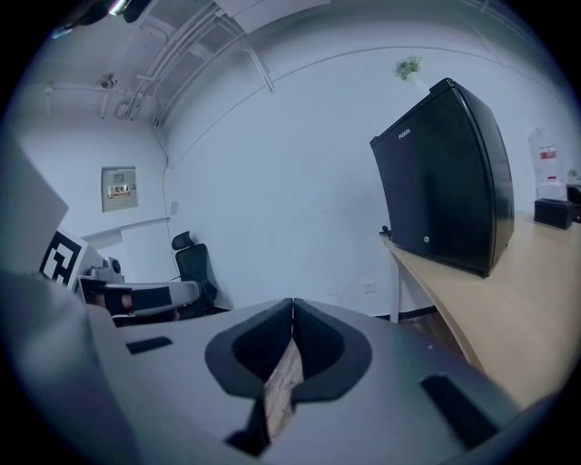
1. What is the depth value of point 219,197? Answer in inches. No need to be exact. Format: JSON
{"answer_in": 48}
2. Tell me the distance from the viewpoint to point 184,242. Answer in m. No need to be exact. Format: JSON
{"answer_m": 1.37}
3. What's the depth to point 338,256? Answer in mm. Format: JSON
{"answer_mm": 935}
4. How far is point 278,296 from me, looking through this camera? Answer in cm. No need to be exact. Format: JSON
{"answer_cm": 121}
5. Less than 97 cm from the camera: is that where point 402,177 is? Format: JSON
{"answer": true}
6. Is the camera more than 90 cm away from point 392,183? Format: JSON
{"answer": false}
